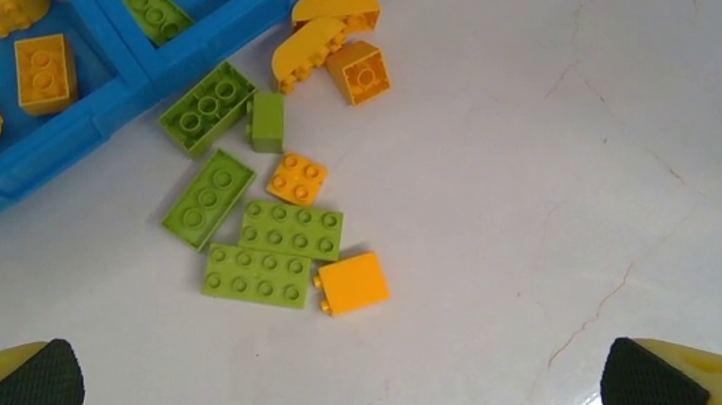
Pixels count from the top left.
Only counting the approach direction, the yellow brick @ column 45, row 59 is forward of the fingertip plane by 29.1 centimetres.
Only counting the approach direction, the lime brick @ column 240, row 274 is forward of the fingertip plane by 20.1 centimetres.
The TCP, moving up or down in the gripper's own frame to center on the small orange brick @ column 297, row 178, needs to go 9.1 centimetres down.
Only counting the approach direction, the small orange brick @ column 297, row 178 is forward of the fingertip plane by 25.3 centimetres.
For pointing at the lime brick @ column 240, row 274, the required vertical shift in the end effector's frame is down.
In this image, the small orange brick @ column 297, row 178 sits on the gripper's left.
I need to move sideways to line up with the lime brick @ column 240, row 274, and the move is 5.9 centimetres left.
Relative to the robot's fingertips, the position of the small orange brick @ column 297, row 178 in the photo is higher.
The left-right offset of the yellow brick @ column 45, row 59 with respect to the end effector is 19.9 centimetres left.
